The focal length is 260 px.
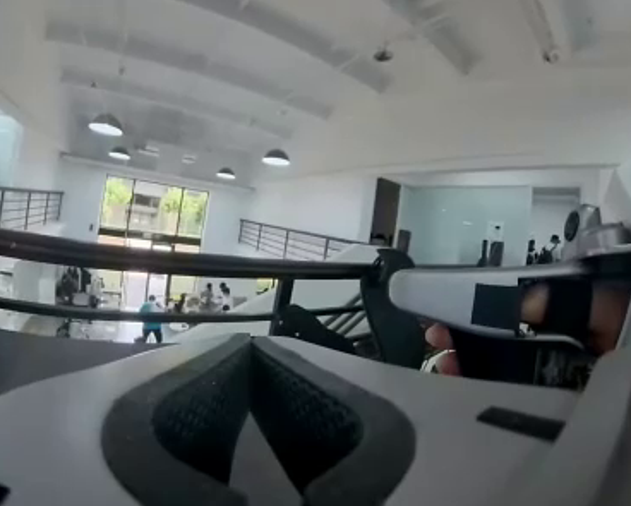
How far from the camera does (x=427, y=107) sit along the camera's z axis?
386.9 cm

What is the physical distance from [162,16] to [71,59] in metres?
2.261

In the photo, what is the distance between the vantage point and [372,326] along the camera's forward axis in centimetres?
111.1

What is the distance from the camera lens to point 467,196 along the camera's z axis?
5.352 metres

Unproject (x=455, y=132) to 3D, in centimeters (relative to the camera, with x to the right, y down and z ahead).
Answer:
(217.4, -169.3, 359.9)

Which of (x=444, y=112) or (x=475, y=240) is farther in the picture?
(x=475, y=240)

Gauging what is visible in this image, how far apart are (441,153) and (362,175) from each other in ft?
5.288

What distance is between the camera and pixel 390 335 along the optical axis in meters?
1.171

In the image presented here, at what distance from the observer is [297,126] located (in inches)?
231.99

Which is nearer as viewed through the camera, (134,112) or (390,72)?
(390,72)

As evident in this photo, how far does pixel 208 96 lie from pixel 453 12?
4538mm

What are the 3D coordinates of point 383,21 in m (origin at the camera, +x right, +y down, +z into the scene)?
(1.029, -2.808, 2.562)

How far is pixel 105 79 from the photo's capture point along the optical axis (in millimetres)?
3289

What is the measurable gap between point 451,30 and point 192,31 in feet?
11.813

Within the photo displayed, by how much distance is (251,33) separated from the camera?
112.42 inches

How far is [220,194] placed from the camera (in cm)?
663.6

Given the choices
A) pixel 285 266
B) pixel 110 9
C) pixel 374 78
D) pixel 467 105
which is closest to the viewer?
pixel 285 266

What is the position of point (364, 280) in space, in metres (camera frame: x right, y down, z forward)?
(0.212, 0.119, 1.163)

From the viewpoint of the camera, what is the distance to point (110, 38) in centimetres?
238.3

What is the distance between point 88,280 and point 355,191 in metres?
7.196

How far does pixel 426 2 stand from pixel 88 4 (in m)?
4.364

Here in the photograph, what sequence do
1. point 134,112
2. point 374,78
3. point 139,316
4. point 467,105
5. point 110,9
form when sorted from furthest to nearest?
point 134,112 > point 374,78 > point 467,105 > point 110,9 > point 139,316

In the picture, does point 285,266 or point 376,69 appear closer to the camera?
point 285,266
